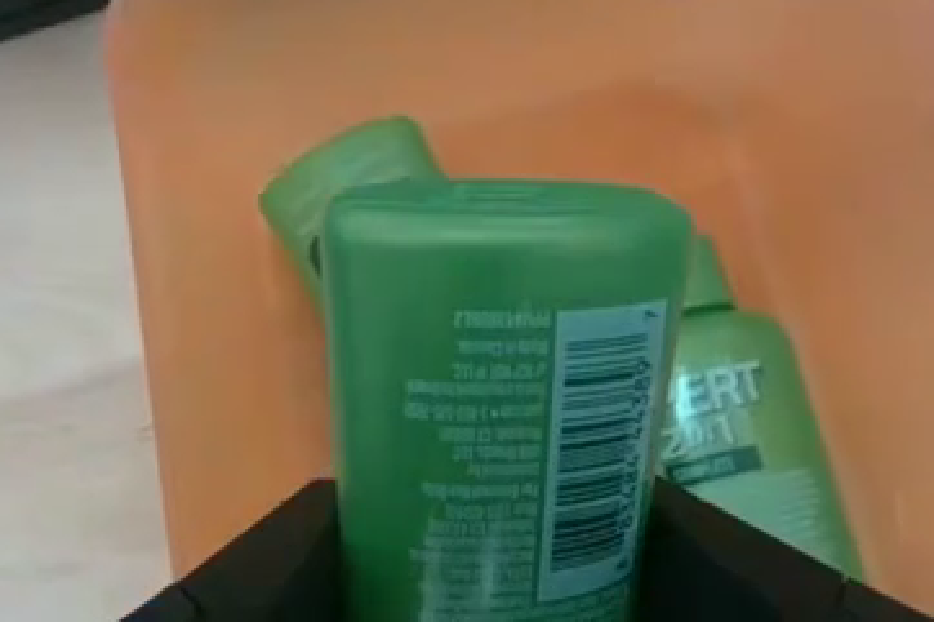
To aim straight at the green bottle at column 491, row 491, how far up or down in the gripper's own frame should the gripper travel? Use millimeters. No need to be exact. Number only. Count up as positive. +16
